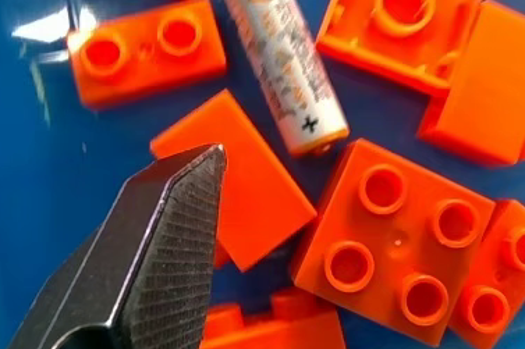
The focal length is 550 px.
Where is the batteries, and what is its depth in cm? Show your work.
Location: (280, 41)
Edge pixels: (248, 56), (309, 31)
Apparent size = √((309 - 248)² + (56 - 31)²) = 66 px
Physical size ≈ 1.5 cm
Distance from the camera = focal length · physical size / apparent size = 550 · 1.5 / 66 = 12.5 cm
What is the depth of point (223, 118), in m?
0.118
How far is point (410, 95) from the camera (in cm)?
14.0
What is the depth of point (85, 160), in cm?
12.2
